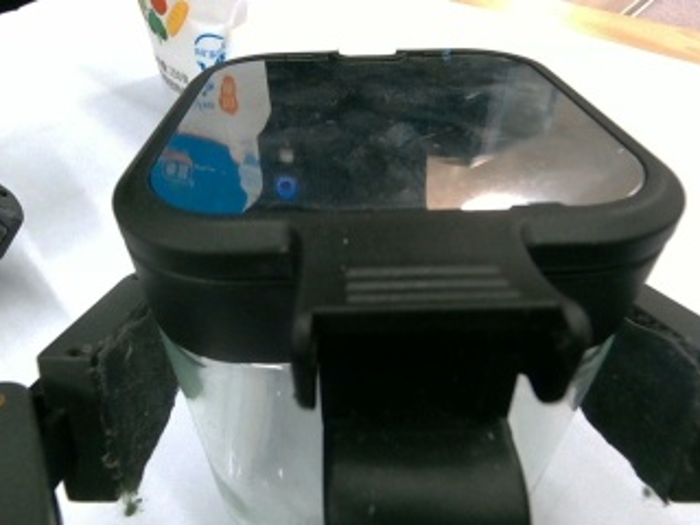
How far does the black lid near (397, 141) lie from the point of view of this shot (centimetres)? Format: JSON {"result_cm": 6.8}
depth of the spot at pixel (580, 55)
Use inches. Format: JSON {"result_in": 10.4}
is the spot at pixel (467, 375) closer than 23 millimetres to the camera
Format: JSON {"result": false}
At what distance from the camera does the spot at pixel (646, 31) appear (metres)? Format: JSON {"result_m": 0.318}
